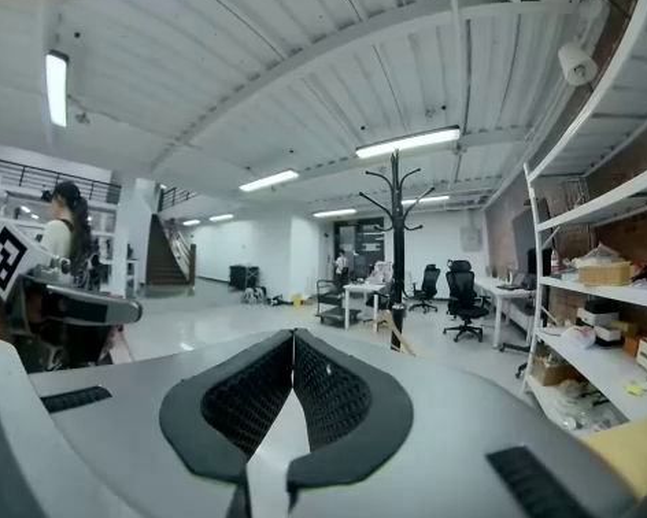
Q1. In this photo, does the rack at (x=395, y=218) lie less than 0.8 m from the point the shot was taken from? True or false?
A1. False

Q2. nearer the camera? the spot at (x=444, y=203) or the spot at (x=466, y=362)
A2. The spot at (x=466, y=362)

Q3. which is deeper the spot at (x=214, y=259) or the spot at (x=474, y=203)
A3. The spot at (x=214, y=259)

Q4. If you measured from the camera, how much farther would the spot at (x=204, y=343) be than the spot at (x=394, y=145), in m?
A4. About 0.38 m

